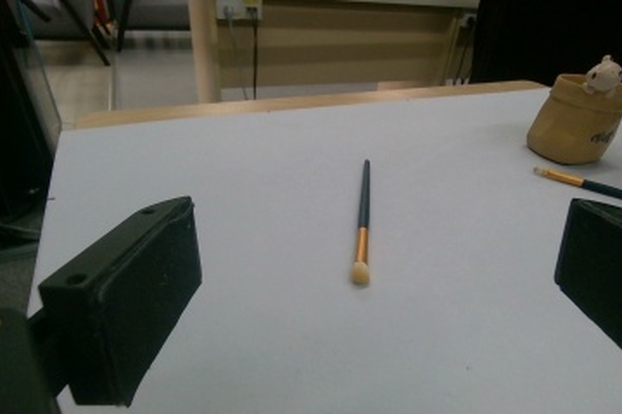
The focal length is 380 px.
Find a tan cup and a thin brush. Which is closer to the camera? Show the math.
Tan cup: at (571, 133), depth ≈ 37.3 cm
Thin brush: at (360, 269), depth ≈ 22.2 cm
Compare the depths: 22.2 < 37.3
Closer: thin brush
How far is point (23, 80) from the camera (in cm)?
110.7
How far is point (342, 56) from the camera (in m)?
1.712
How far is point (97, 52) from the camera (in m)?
2.791
